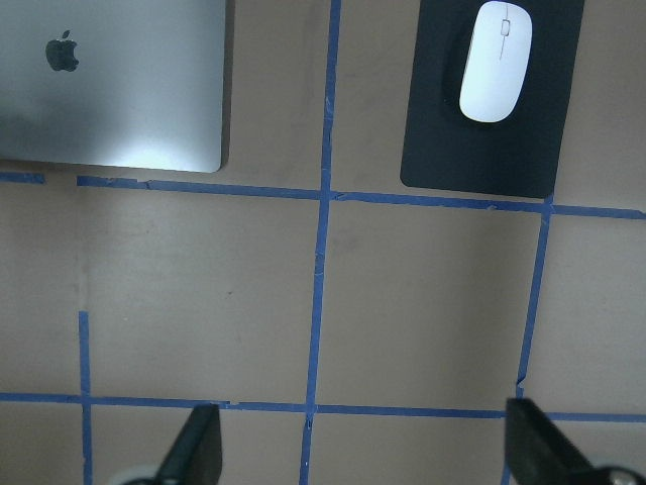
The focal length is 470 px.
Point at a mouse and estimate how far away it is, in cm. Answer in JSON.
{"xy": [501, 37], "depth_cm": 44.2}
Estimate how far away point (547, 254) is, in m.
0.510
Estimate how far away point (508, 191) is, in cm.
49.4
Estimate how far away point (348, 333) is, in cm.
51.4
